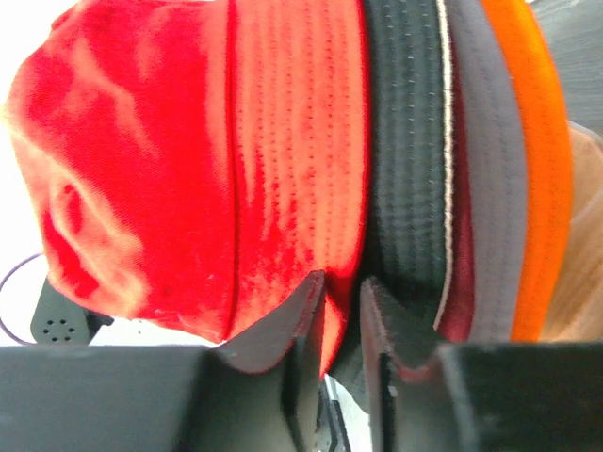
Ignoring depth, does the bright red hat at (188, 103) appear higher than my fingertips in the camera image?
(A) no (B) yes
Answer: (B)
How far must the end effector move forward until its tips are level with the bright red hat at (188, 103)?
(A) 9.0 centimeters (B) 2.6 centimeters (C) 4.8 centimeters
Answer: (C)
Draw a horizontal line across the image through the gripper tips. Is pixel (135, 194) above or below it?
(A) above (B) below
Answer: (A)
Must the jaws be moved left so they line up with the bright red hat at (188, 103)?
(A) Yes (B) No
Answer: (A)
